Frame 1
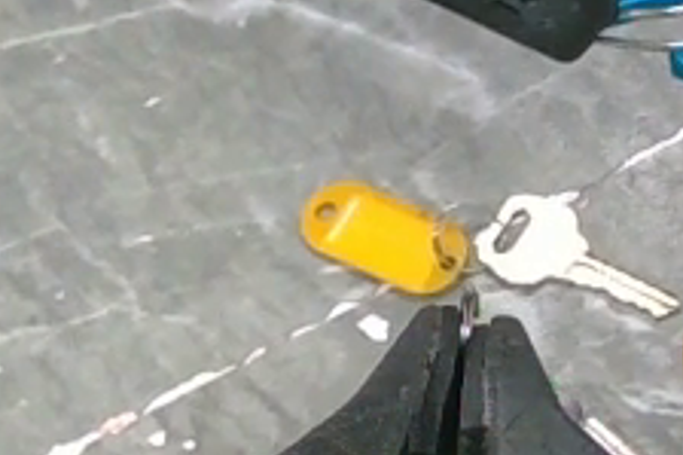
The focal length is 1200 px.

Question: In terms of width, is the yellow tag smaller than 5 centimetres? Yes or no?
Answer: Yes

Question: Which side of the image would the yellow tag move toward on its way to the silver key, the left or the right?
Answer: Right

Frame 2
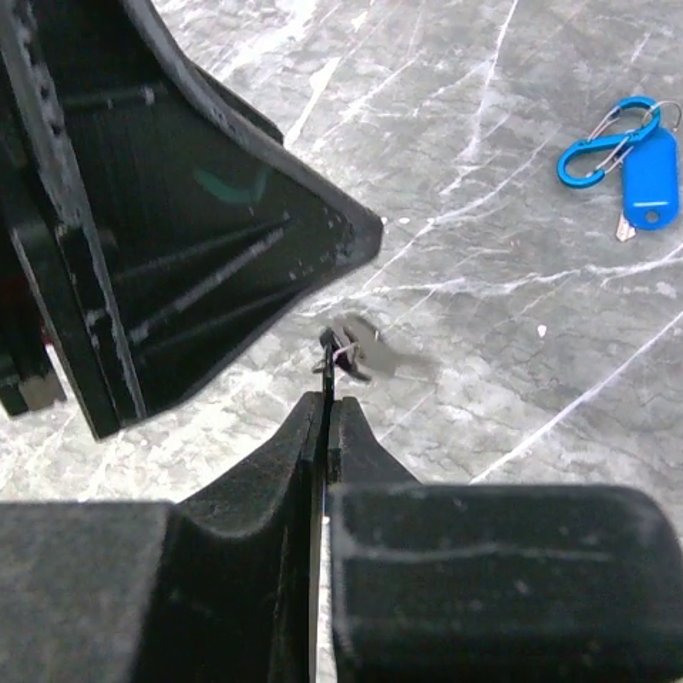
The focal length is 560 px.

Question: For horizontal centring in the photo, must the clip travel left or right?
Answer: Left

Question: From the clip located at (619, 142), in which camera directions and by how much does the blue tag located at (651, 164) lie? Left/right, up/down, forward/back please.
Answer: Right 1.3 centimetres, down 1.0 centimetres and back 0.1 centimetres

